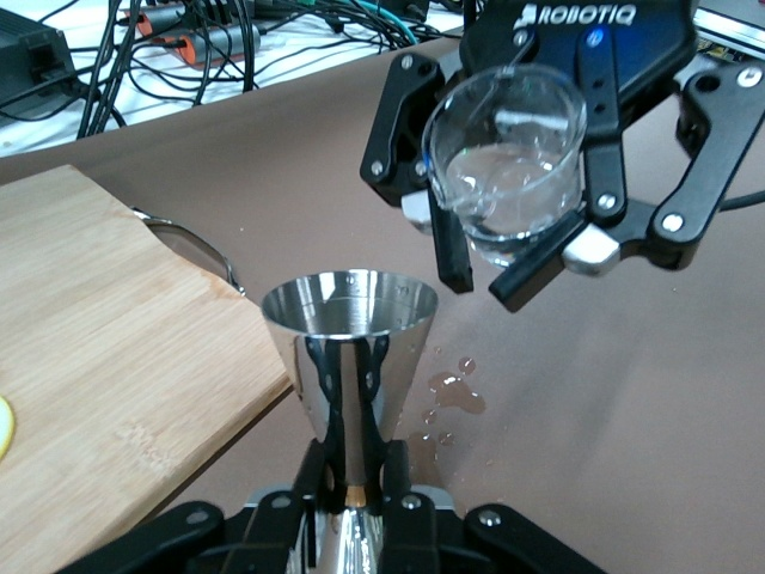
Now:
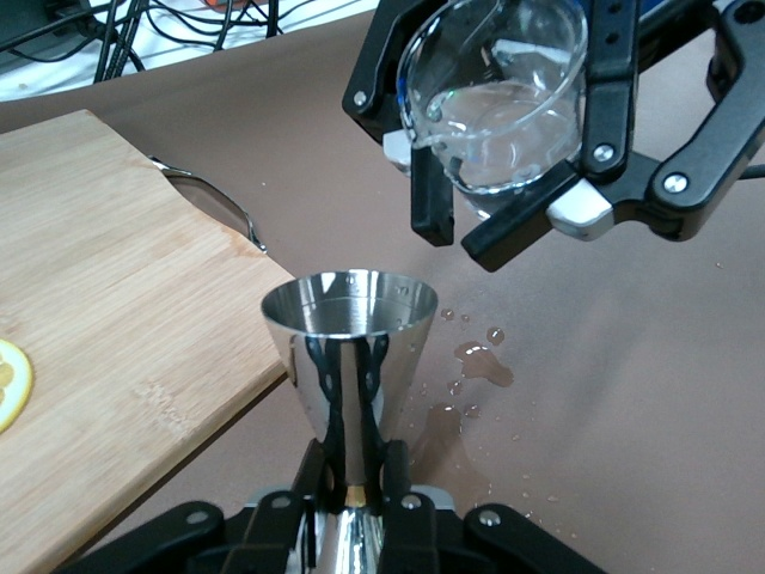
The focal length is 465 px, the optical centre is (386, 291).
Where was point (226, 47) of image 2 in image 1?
[204, 102]
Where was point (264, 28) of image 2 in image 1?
[241, 83]
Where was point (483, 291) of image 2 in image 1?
[454, 323]
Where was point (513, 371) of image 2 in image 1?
[485, 398]
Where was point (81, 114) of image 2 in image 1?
[65, 169]
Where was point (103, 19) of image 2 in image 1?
[86, 80]
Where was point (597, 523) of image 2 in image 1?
[570, 542]
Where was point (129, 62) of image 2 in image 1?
[111, 119]
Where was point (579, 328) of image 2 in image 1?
[546, 354]
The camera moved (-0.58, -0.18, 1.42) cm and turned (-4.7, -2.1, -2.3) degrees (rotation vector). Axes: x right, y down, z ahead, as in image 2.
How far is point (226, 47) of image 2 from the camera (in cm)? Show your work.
In image 1: (204, 102)
Lens distortion: small
Without the rotation = (204, 102) rotated by (4.7, 2.1, 2.3) degrees = (225, 52)
Parallax in y = 52 - 47 = 5 px, too small to triangulate
Estimated depth ≈ 44.6 cm
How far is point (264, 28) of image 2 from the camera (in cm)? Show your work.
In image 1: (241, 83)
Lens distortion: small
Without the rotation = (241, 83) rotated by (4.7, 2.1, 2.3) degrees = (263, 32)
Parallax in y = 32 - 28 = 4 px, too small to triangulate
Estimated depth ≈ 48.0 cm
